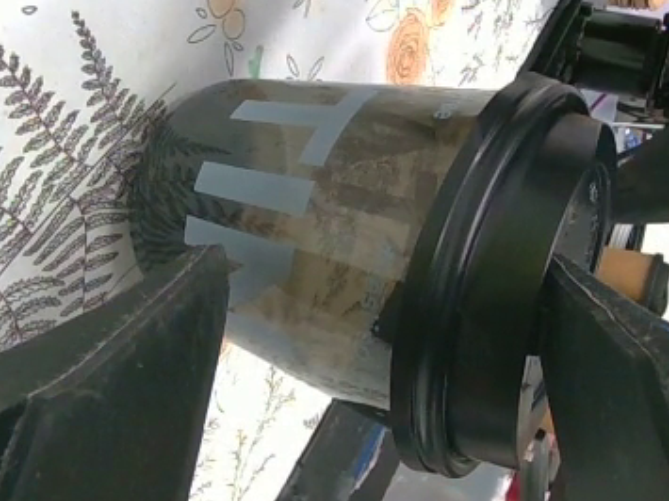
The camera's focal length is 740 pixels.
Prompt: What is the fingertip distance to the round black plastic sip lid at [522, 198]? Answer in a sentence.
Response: Right now, the round black plastic sip lid at [522, 198] is 3.4 centimeters from the gripper tips.

